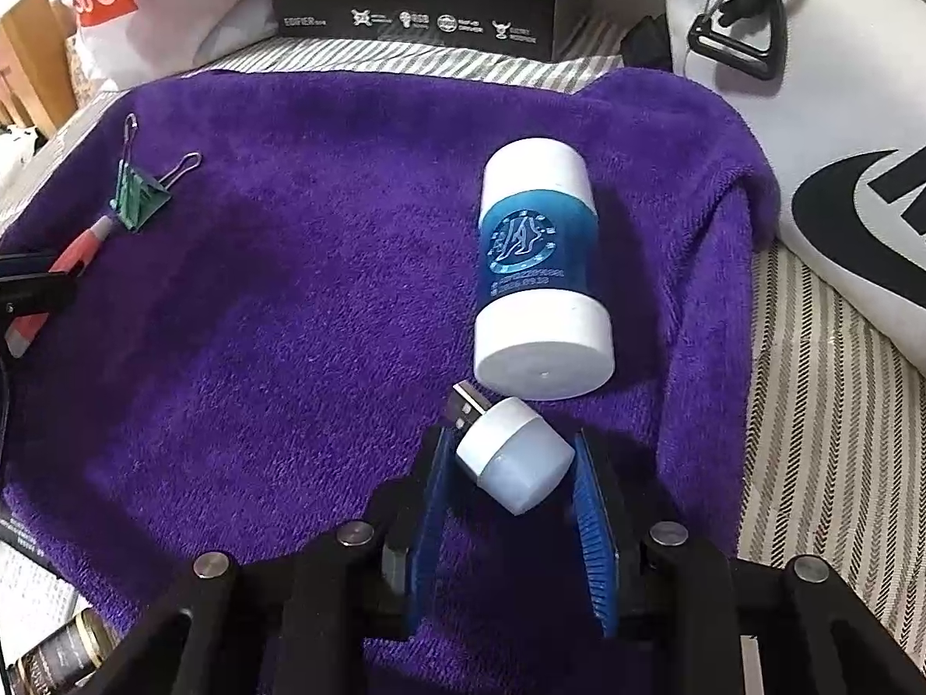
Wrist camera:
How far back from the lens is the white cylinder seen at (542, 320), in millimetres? Looks like 109 millimetres.
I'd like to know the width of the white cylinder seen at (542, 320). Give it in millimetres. It's about 30 millimetres across.
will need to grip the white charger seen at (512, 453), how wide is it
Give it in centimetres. Somewhere near 2.1 centimetres.
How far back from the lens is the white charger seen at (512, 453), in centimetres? 10.7 centimetres from the camera.
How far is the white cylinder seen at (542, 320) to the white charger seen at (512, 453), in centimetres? About 3.1 centimetres, straight-line.
